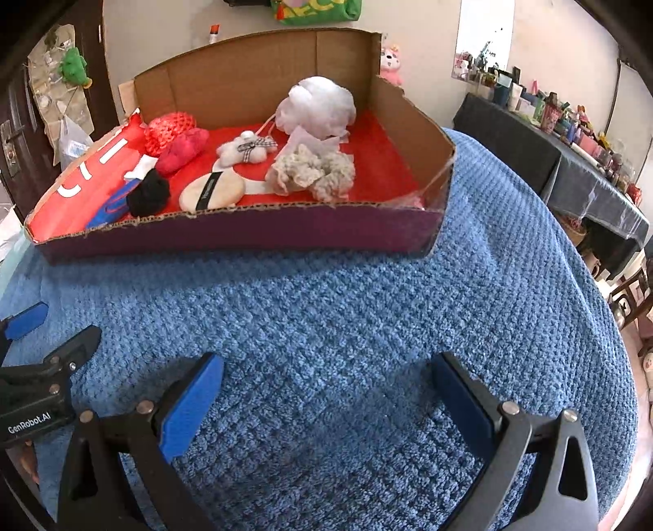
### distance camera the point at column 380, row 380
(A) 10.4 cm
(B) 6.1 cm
A

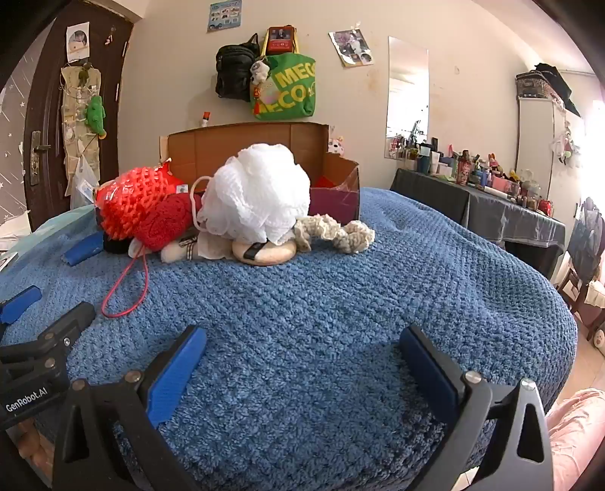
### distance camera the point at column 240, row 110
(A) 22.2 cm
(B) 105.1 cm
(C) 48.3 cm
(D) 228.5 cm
B

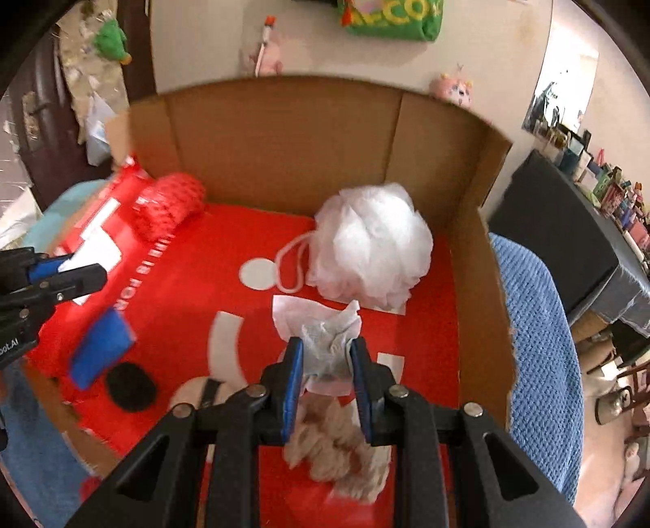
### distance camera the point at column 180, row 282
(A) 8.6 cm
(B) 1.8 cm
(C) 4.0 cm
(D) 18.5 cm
D

